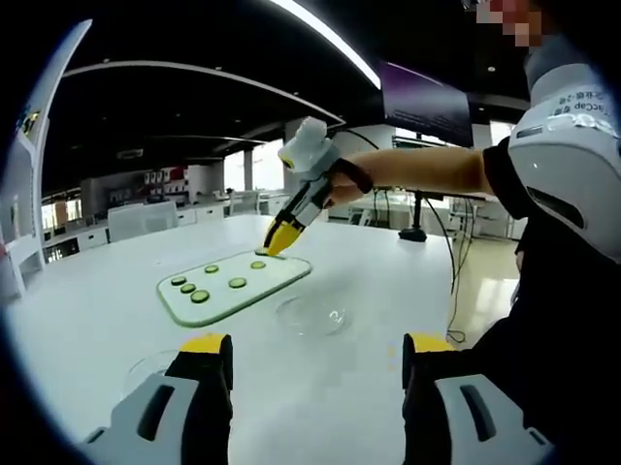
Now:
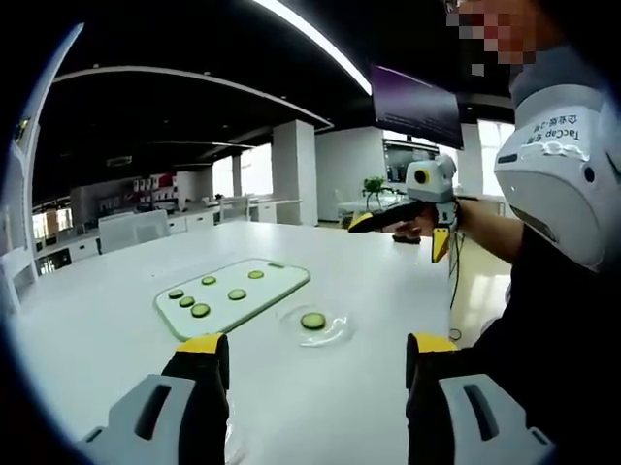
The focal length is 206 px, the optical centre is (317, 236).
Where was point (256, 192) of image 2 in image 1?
[267, 187]
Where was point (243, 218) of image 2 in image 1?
[252, 212]
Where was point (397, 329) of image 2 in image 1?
[395, 324]
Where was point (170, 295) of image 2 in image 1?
[172, 282]
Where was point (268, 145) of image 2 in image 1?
[280, 141]
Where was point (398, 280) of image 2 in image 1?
[400, 276]
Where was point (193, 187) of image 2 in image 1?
[204, 181]
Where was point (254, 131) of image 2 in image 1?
[267, 126]
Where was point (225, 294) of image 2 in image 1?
[226, 281]
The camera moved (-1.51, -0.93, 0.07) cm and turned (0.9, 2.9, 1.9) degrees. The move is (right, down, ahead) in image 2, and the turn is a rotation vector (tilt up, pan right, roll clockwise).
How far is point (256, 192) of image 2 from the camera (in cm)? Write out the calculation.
In image 1: (267, 187)
Lens distortion: small
With the camera's turn undone = (267, 187) rotated by (-0.9, -2.9, -1.9) degrees = (254, 192)
Disparity in x = 254 − 256 = -2 px, too small to triangulate
Depth ≈ 576.0 cm
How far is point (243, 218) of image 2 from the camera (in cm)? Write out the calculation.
In image 1: (252, 212)
Lens distortion: small
With the camera's turn undone = (252, 212) rotated by (-0.9, -2.9, -1.9) degrees = (240, 217)
Disparity in x = 240 − 243 = -3 px, too small to triangulate
Depth ≈ 285.9 cm
